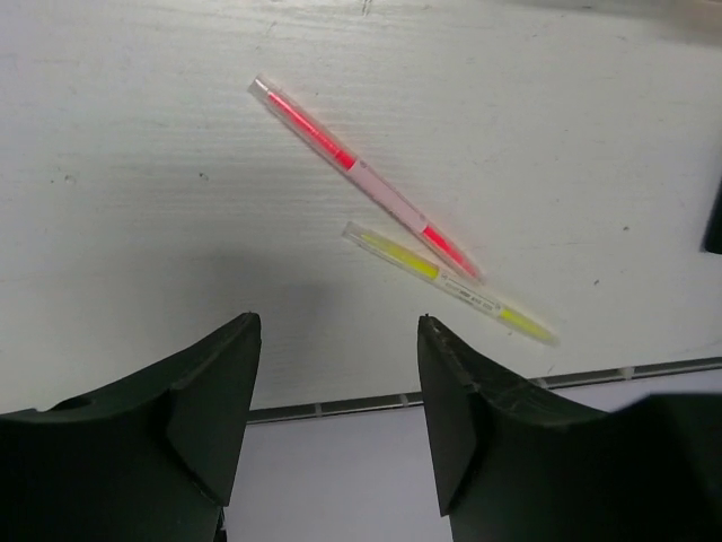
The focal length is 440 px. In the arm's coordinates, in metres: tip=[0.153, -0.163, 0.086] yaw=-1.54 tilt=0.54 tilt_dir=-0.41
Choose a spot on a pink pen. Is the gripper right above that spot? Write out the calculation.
Pink pen: pixel (272, 96)
Spot straight below the gripper: (304, 249)
Gap right in the image ≈ -0.011 m
Gap up in the image ≈ 0.070 m
Image right, in the arm's axes = (cos(yaw), sin(yaw)) = (cos(-1.54), sin(-1.54)) = (0.031, -1.000)
Image up, in the arm's axes = (-sin(yaw), cos(yaw)) = (1.000, 0.031)
Move = gap right × image right + gap up × image up = -0.011 × (0.031, -1.000) + 0.070 × (1.000, 0.031) = (0.070, 0.013) m
New position = tip + move = (0.153, -0.163) + (0.070, 0.013) = (0.223, -0.150) m
Distance to move = √(0.070² + 0.013²) = 0.071 m
Lined up (within 0.02 m)? 0.071 ≥ 0.02, so no
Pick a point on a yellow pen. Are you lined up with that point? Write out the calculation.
Yellow pen: pixel (472, 294)
Spot straight below the gripper: (304, 249)
Gap right in the image ≈ 0.092 m
Gap up in the image ≈ -0.033 m
Image right, in the arm's axes = (cos(yaw), sin(yaw)) = (cos(-1.54), sin(-1.54)) = (0.031, -1.000)
Image up, in the arm's axes = (-sin(yaw), cos(yaw)) = (1.000, 0.031)
Move = gap right × image right + gap up × image up = 0.092 × (0.031, -1.000) + (-0.033) × (1.000, 0.031) = (-0.030, -0.093) m
New position = tip + move = (0.153, -0.163) + (-0.030, -0.093) = (0.123, -0.256) m
Distance to move = √((-0.030)² + (-0.093)²) = 0.098 m
Lined up (within 0.02 m)? 0.098 ≥ 0.02, so no
